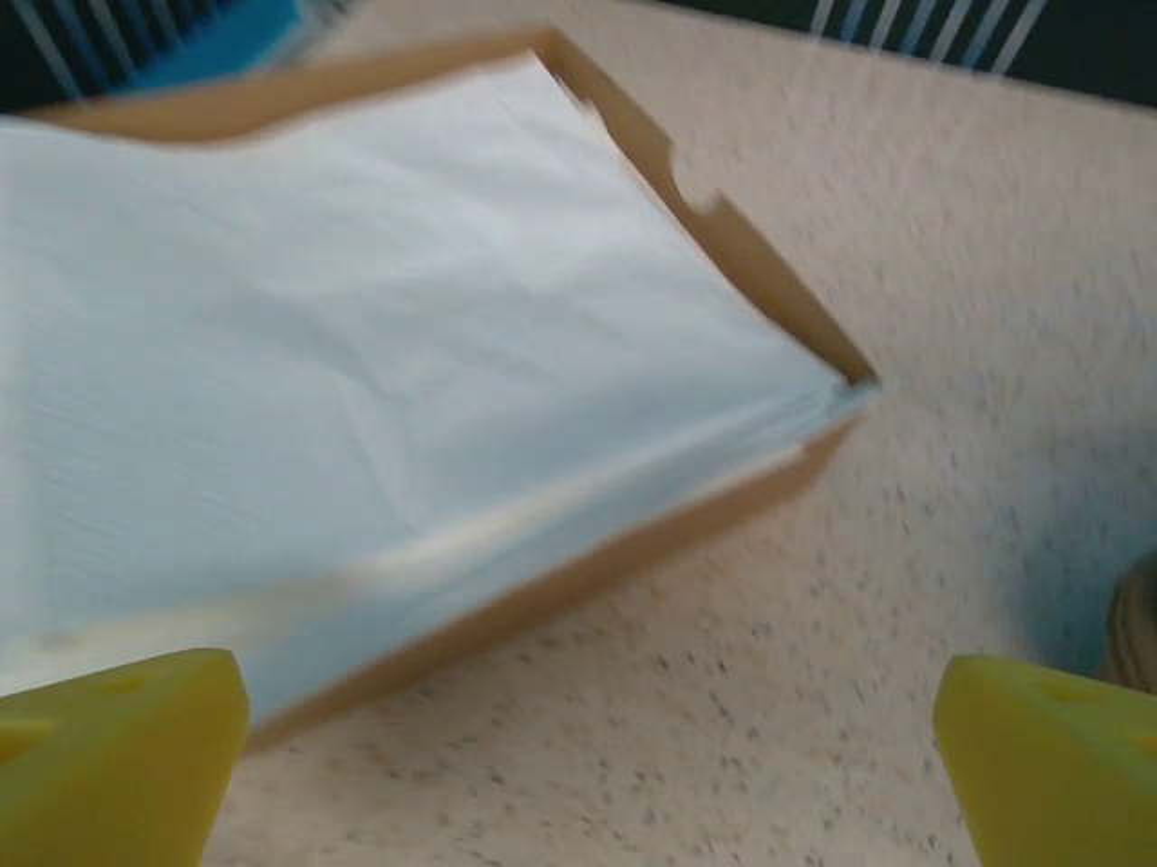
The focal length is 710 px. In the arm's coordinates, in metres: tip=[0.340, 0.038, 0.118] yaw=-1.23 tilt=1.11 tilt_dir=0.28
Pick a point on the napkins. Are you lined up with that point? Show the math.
Napkins: pixel (362, 360)
Spot straight below the gripper: (542, 813)
Gap right in the picture ≈ -0.056 m
Gap up in the picture ≈ 0.102 m
Picture right, in the arm's axes = (cos(yaw), sin(yaw)) = (cos(-1.23), sin(-1.23)) = (0.334, -0.942)
Picture up, in the arm's axes = (-sin(yaw), cos(yaw)) = (0.942, 0.334)
Move = gap right × picture right + gap up × picture up = -0.056 × (0.334, -0.942) + 0.102 × (0.942, 0.334) = (0.077, 0.087) m
Target = tip + move = (0.340, 0.038) + (0.077, 0.087) = (0.417, 0.125) m
Length of the move = √(0.077² + 0.087²) = 0.116 m
Lined up (within 0.02 m)? 0.116 ≥ 0.02, so no
